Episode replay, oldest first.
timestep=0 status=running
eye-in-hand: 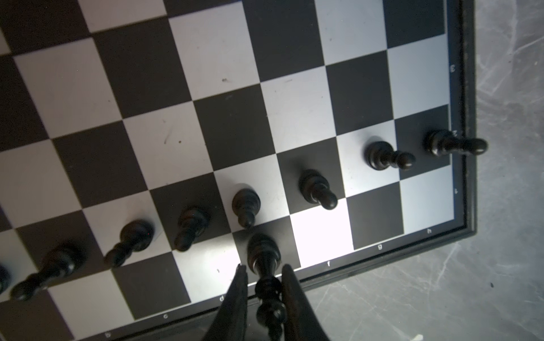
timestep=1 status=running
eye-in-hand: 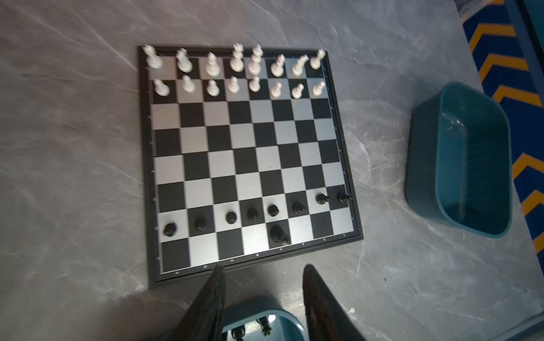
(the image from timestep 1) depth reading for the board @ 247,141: 11.6 inches
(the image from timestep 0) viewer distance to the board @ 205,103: 3.9 inches
